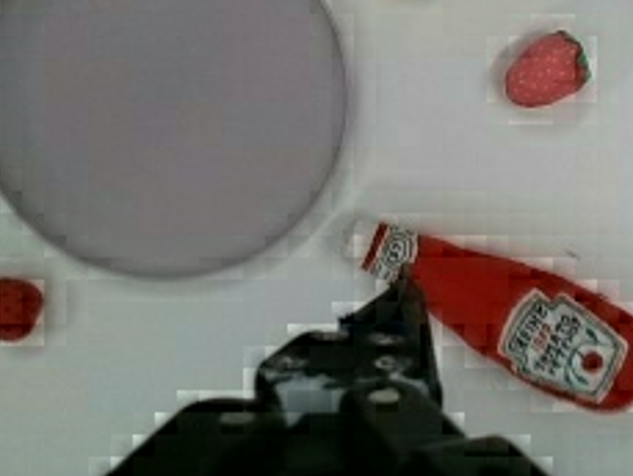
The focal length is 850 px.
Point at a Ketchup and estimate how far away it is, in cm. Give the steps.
Position in the image: (565, 341)
Edges: (479, 349), (522, 265)
Apparent span = sqrt((522 - 479)^2 + (349 - 265)^2) = 94 px
Physical span ≈ 6.0 cm
Distance from the camera = focal length * physical span / apparent span = 850 * 6.0 / 94 = 54.3 cm
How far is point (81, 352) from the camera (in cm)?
56.4
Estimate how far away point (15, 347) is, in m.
0.563
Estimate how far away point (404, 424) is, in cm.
10.4
